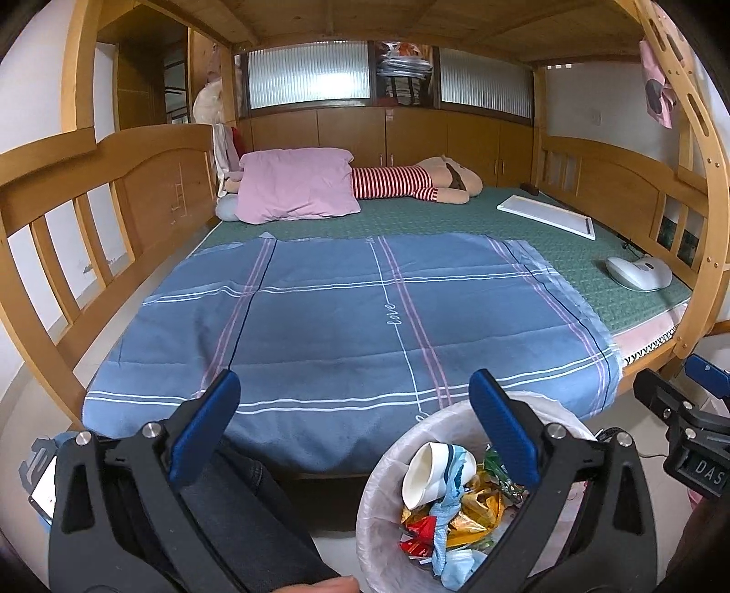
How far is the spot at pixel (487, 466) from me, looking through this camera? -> The depth is 25.5 cm.
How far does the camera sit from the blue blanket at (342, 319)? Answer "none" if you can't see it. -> Looks like 51.1 cm.
